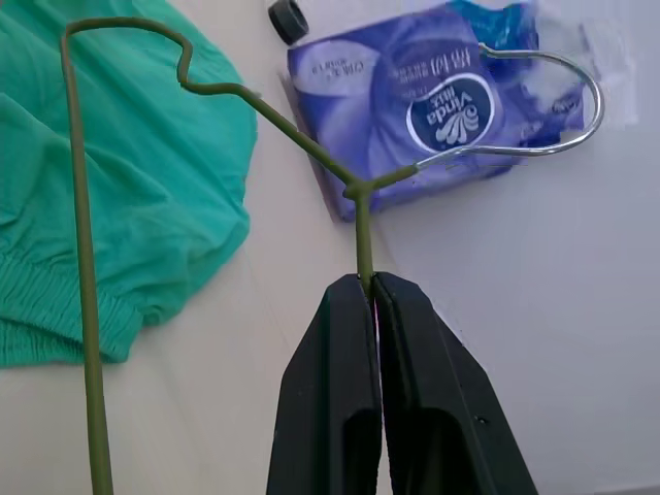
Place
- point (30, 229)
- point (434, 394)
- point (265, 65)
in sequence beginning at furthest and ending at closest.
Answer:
point (265, 65) > point (30, 229) > point (434, 394)

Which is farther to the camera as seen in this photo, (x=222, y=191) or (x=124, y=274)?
(x=222, y=191)

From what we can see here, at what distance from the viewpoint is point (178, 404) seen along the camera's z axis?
0.223 m

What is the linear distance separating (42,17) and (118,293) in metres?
0.162

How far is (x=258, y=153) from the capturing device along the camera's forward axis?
0.409 m

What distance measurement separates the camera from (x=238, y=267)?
317mm

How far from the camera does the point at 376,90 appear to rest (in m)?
0.519

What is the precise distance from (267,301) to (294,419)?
0.282 m

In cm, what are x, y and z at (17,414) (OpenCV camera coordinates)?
(-12.3, 6.5, 15.8)

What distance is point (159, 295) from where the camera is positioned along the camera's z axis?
22.1 cm

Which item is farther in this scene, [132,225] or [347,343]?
[132,225]

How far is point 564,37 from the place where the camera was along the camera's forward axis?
536mm

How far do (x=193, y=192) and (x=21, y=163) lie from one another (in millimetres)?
117

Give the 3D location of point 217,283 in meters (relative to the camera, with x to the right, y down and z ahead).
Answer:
(-0.078, 0.024, 0.287)

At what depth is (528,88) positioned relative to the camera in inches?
22.22

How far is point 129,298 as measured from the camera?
207mm

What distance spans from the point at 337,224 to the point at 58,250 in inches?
15.11

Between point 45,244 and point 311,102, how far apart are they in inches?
15.57

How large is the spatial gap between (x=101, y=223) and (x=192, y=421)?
0.394 ft

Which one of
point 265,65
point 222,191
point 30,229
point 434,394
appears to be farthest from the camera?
point 265,65

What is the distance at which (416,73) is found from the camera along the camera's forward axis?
52.5 centimetres

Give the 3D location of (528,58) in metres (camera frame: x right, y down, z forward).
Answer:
(0.280, -0.267, 0.560)

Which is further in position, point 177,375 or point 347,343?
point 177,375
